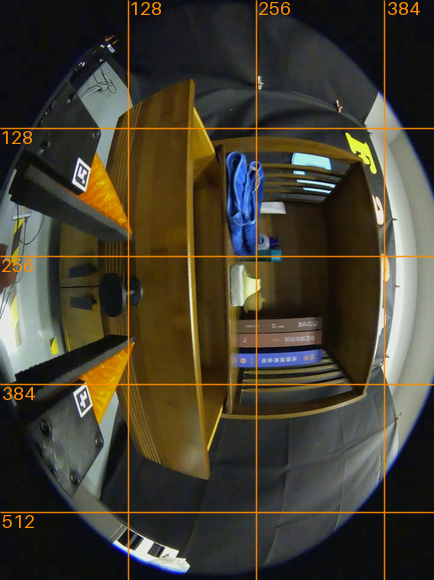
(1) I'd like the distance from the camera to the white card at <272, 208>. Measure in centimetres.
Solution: 54.5
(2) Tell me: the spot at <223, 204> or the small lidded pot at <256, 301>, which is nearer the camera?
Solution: spot at <223, 204>
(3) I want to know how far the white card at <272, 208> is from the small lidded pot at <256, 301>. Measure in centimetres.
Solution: 29.0
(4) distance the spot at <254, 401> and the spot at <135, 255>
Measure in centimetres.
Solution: 102.2
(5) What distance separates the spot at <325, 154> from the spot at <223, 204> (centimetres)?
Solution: 29.0
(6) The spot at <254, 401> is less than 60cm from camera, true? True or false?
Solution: False.
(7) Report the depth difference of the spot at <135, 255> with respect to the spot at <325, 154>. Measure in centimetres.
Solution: -11.3
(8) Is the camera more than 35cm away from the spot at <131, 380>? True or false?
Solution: False.
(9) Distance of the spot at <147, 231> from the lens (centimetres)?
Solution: 16.0
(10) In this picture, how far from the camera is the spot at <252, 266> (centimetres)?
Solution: 65.1
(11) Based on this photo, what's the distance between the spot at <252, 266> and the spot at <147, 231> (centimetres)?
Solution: 53.4
